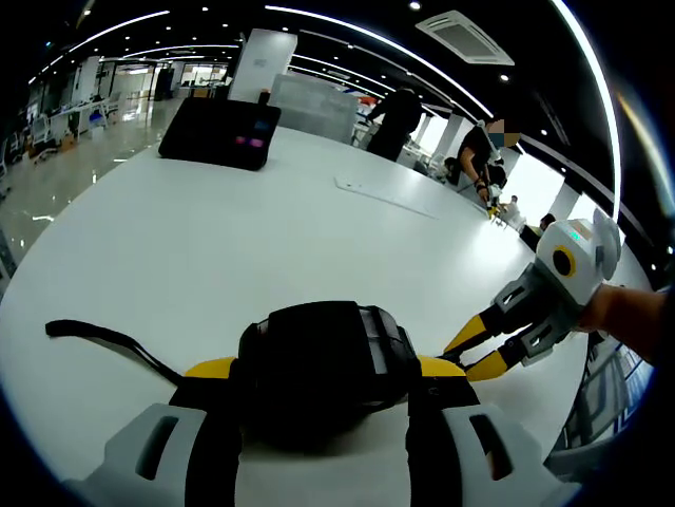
* **the surface at column 244, row 270 distance to camera:** 20.2 centimetres
* **viewer distance to the surface at column 481, row 106:** 331.1 centimetres
* **estimated depth of the surface at column 381, row 258:** 29.8 centimetres
* **the surface at column 384, row 360 or the surface at column 355, row 252 farther away:** the surface at column 355, row 252
* **closest to lens, the surface at column 297, row 196 or the surface at column 379, row 302:** the surface at column 379, row 302
* **the surface at column 379, row 302 ↔ the surface at column 481, row 106 distance:** 571.3 centimetres
